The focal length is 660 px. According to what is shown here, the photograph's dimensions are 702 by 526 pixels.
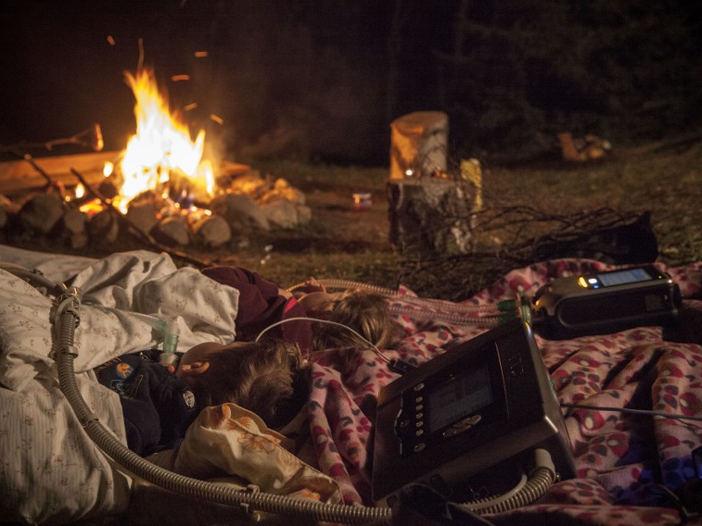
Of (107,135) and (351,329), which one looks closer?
(351,329)

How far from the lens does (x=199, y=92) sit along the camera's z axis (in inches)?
296

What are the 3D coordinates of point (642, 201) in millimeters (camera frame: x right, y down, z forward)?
(2289, -485, 5172)

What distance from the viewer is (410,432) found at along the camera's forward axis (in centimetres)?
165

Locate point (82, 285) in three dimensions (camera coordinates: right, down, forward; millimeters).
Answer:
(-998, 84, 2479)

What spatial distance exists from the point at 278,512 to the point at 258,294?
47.3 inches

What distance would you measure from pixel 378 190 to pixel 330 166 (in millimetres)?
1222

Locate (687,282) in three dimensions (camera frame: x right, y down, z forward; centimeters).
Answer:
(140, 8, 273)

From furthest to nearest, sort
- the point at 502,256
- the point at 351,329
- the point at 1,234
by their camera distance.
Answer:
the point at 1,234 > the point at 502,256 > the point at 351,329

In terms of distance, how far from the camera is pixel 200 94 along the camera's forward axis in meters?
7.53

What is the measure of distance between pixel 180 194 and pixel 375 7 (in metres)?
3.58

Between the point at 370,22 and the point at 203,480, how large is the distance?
6697mm

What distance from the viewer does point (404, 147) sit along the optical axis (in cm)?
479

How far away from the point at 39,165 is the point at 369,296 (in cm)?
424

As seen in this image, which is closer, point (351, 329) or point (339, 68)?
point (351, 329)

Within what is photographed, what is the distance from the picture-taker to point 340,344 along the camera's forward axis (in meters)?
2.45

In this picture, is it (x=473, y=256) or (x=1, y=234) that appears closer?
(x=473, y=256)

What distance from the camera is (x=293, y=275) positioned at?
4.01m

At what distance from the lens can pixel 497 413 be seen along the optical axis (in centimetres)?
151

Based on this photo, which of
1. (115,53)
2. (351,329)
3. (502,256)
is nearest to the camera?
(351,329)

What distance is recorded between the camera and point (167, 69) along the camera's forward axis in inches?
290

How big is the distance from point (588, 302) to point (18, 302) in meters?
1.91

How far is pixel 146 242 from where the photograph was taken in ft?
14.9
